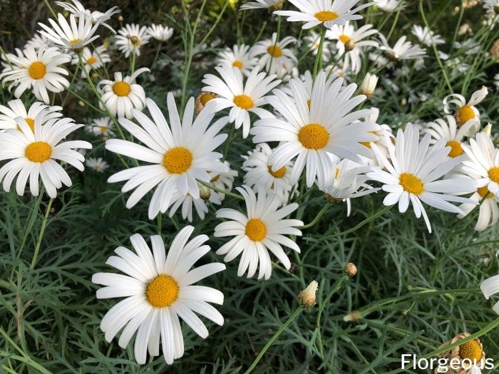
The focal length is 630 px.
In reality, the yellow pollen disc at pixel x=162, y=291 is 1.5 cm wide.
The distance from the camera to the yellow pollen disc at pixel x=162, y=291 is 26.5 cm.
